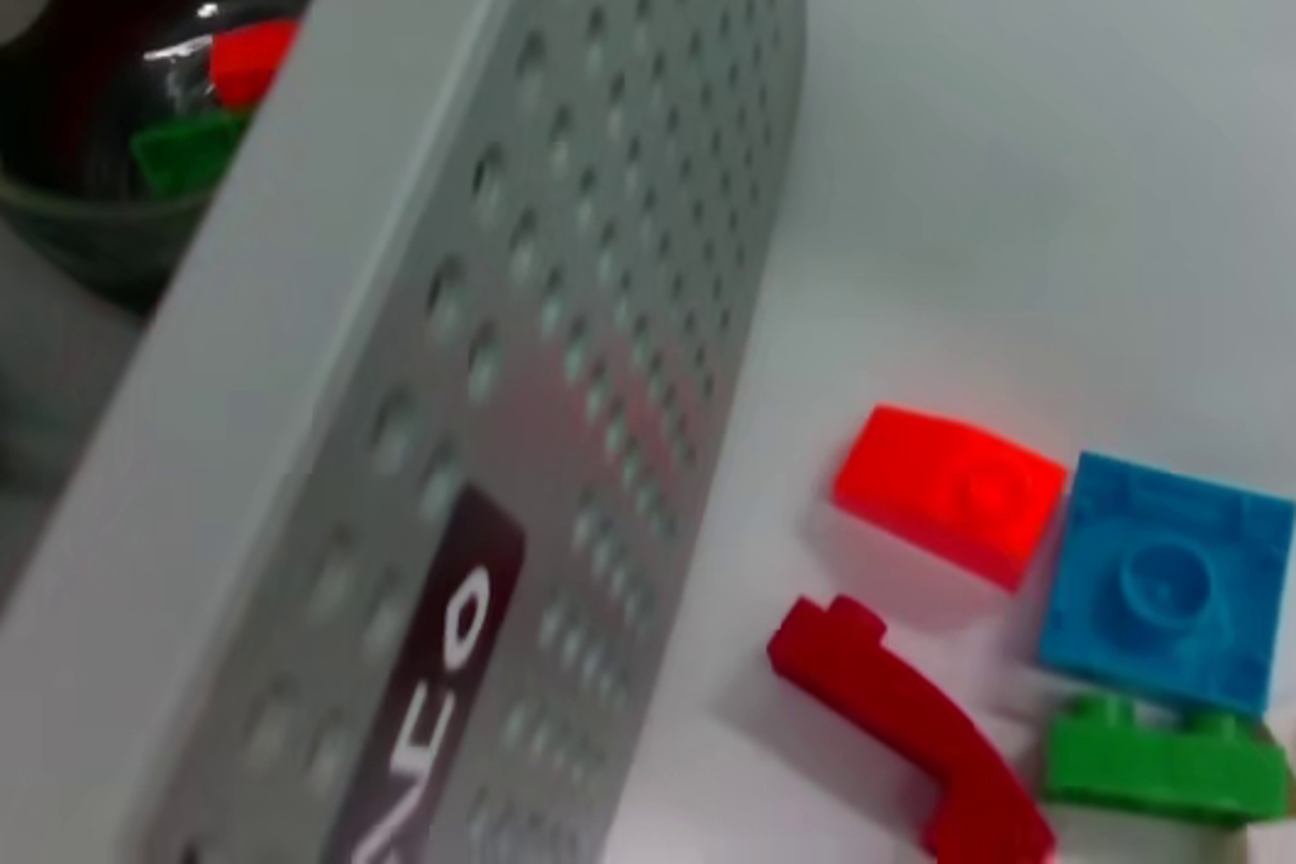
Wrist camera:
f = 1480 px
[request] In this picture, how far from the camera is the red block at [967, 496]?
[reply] 21.6 cm
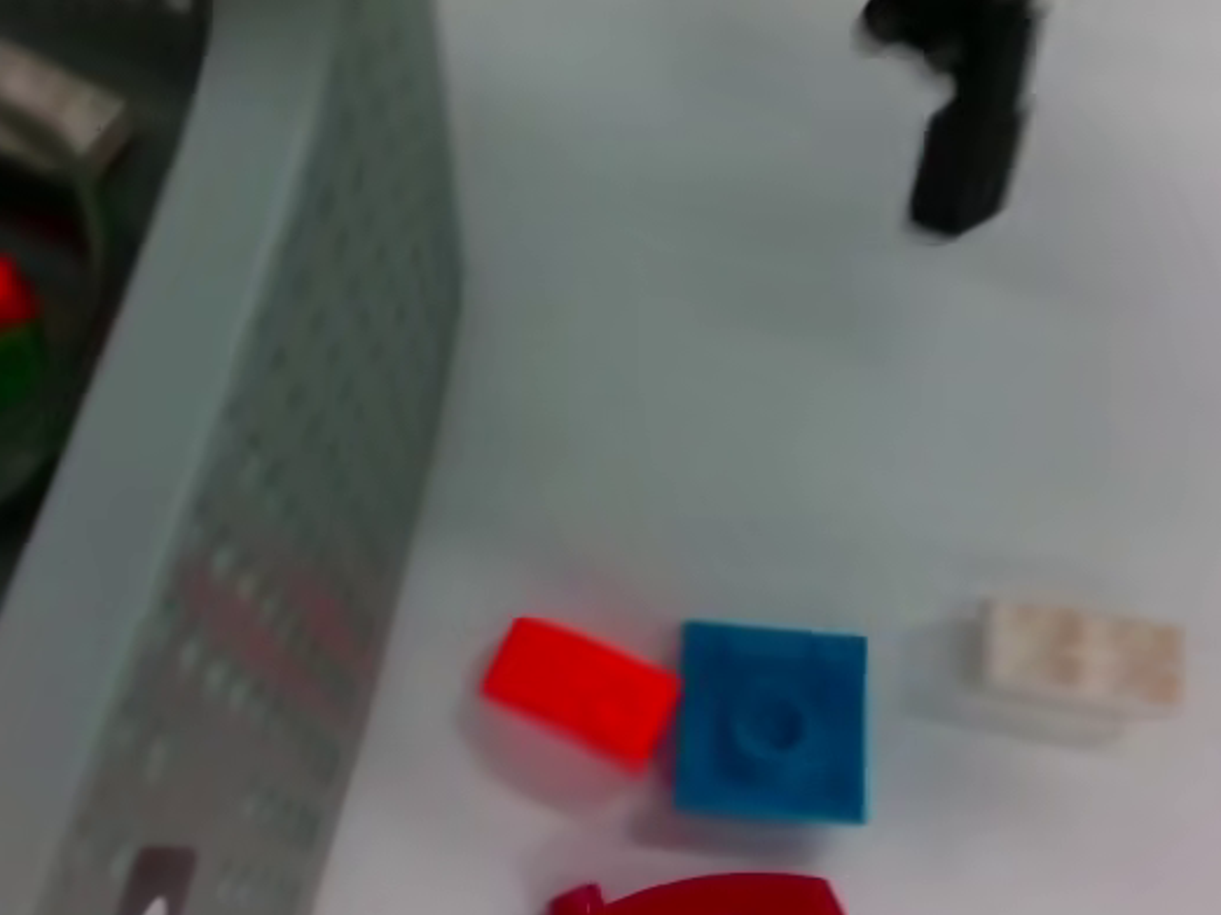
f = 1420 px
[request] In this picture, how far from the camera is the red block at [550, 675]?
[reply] 24.6 cm
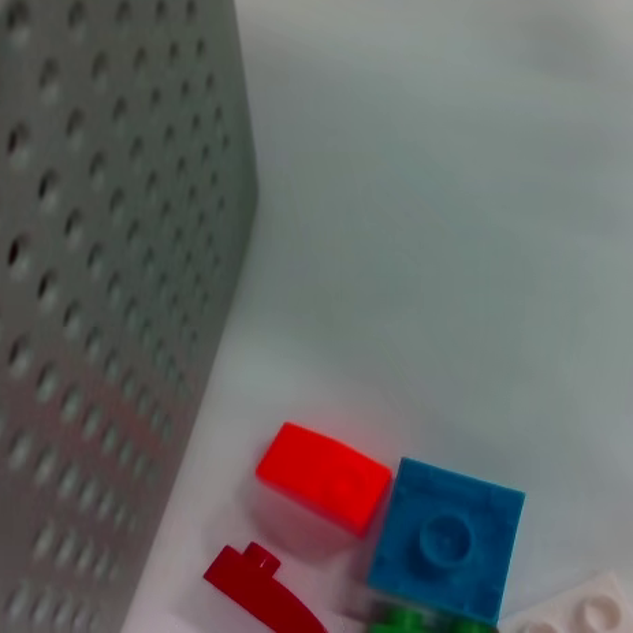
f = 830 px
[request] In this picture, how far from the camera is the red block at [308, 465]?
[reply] 20.5 cm
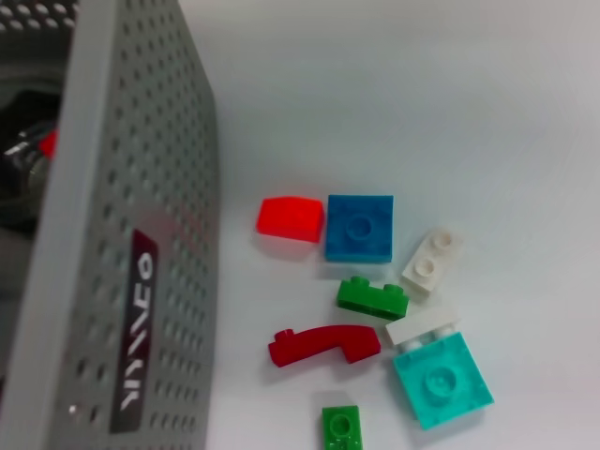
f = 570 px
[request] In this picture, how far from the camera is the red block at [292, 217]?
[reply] 27.5 cm
